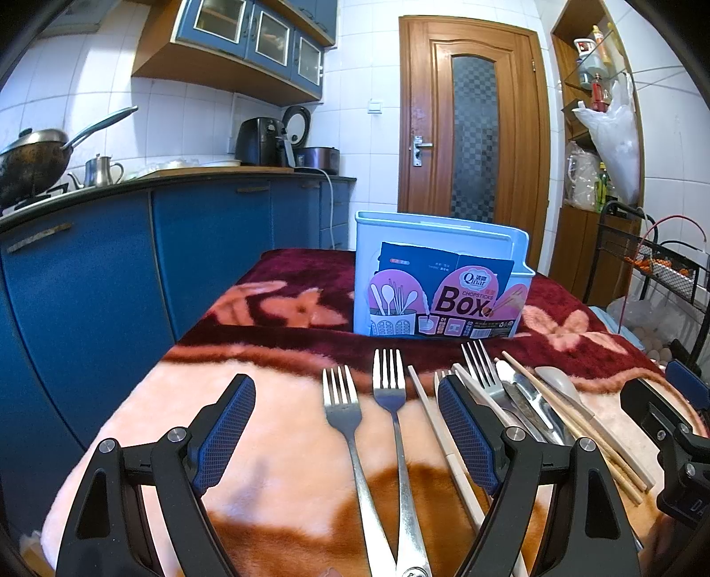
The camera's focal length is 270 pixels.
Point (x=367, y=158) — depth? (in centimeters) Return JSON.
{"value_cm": 143.6}
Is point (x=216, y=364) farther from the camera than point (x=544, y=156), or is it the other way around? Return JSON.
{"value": "point (x=544, y=156)"}
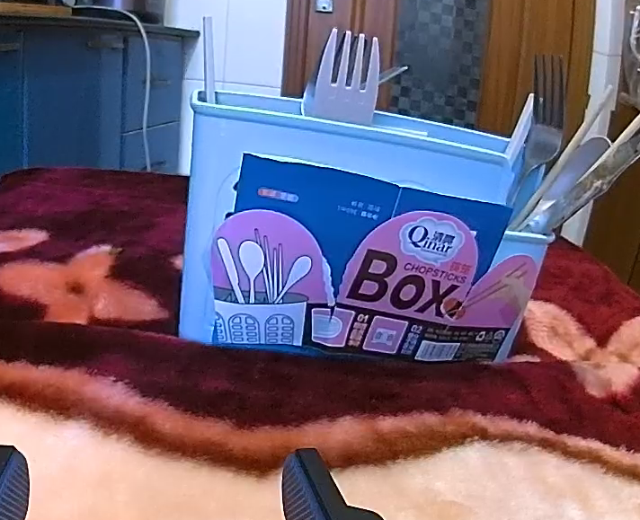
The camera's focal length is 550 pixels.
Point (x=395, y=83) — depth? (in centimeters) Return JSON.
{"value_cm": 148.9}
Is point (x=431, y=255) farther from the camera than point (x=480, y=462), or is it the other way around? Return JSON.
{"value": "point (x=431, y=255)"}
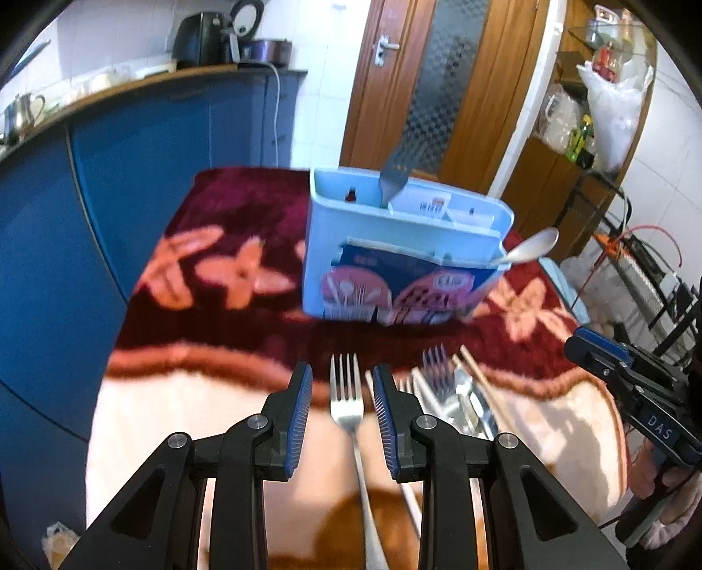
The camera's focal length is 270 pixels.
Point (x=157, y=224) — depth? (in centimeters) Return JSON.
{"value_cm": 58.6}
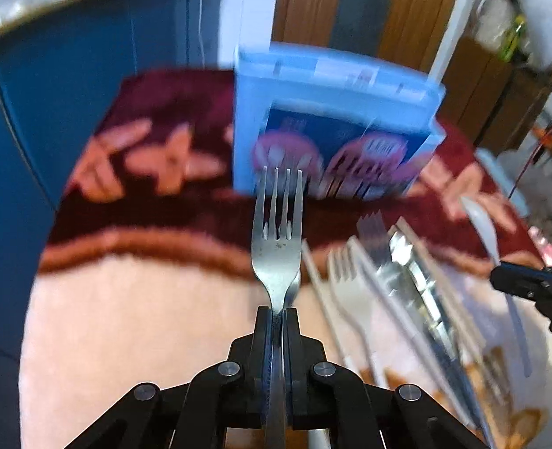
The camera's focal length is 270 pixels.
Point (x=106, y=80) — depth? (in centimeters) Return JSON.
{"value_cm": 57.5}
